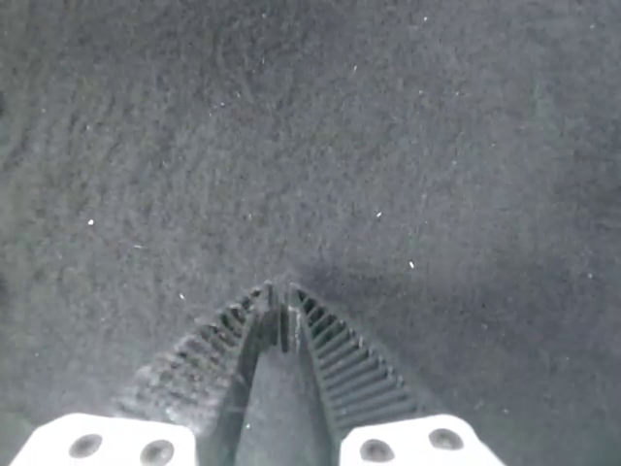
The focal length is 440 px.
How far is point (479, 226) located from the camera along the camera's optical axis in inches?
5.81

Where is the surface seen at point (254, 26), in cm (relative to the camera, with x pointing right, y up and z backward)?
(-1.7, 6.7, -14.7)

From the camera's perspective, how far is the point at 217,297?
14.3 cm

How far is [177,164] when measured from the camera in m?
0.148

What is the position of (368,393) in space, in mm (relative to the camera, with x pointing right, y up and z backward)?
(13, -35, -92)

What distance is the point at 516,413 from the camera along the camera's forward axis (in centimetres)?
14.5

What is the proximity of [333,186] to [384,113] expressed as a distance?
0.102ft

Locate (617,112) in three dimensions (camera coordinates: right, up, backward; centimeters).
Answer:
(10.3, 3.8, -14.5)

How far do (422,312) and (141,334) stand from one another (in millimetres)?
92

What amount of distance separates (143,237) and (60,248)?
0.090 feet

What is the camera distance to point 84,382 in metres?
0.134

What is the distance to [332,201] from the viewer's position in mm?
148

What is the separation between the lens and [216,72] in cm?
14.8

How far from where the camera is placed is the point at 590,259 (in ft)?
0.476

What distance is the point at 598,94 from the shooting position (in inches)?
5.76

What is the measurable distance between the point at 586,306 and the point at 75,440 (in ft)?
0.488

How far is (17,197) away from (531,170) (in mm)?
171

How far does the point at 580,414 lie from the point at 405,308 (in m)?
0.066
